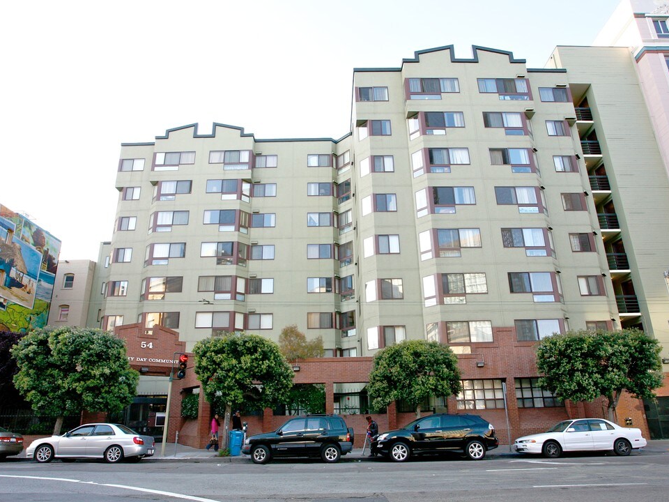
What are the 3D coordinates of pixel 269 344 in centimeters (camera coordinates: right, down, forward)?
(-307, 441, 2263)

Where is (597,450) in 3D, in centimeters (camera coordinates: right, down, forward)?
(1044, 792, 1912)

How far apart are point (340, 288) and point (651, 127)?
86.1 ft

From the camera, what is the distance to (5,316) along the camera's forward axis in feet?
129

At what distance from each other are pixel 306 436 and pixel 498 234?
765 inches

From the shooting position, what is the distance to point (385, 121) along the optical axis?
1399 inches

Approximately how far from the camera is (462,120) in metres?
34.7

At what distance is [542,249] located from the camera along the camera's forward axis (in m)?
31.2

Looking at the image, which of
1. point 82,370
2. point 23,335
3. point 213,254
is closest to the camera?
point 82,370

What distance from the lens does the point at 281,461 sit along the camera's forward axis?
1914cm

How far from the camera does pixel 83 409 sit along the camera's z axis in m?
23.3

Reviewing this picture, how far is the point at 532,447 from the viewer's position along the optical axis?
1872cm

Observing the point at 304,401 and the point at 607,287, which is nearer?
the point at 304,401

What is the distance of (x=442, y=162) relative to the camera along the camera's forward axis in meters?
33.3

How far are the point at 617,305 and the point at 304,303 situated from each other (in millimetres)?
21736

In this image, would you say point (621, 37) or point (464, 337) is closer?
point (464, 337)

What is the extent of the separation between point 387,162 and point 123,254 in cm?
2217

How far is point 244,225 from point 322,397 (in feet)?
58.5

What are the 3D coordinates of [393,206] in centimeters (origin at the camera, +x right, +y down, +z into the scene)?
(405, -310, 3313)

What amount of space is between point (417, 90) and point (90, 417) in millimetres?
29488

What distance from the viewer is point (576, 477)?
486 inches

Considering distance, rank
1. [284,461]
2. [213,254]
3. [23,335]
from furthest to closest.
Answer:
1. [213,254]
2. [23,335]
3. [284,461]

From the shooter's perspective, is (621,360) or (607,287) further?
(607,287)
